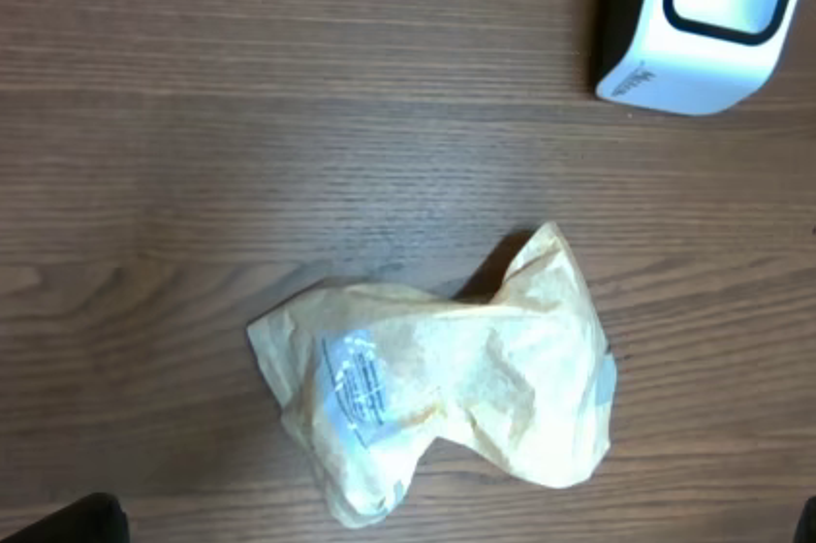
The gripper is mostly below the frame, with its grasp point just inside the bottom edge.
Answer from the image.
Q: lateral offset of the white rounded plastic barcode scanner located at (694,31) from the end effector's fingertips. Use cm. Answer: right 12.8 cm
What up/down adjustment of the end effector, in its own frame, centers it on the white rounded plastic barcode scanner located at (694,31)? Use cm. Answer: up 5.8 cm
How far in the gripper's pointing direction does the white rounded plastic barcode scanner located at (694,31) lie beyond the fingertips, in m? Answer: about 0.289 m
